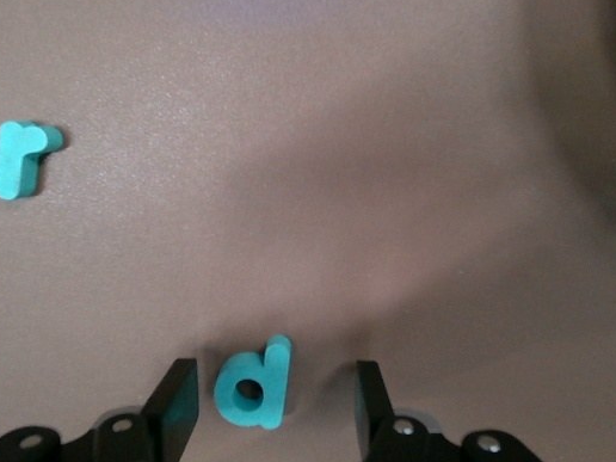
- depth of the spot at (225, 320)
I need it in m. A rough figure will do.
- 0.16 meters
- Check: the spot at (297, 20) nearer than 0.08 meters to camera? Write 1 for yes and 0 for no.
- 0
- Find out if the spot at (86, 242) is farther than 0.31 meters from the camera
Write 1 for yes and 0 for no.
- 0
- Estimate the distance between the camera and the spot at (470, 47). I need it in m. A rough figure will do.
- 0.14 meters
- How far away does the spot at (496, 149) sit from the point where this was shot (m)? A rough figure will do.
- 0.15 meters
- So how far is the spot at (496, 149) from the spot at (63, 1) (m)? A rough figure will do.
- 0.15 meters
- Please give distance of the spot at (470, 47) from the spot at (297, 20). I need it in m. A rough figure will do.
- 0.05 meters
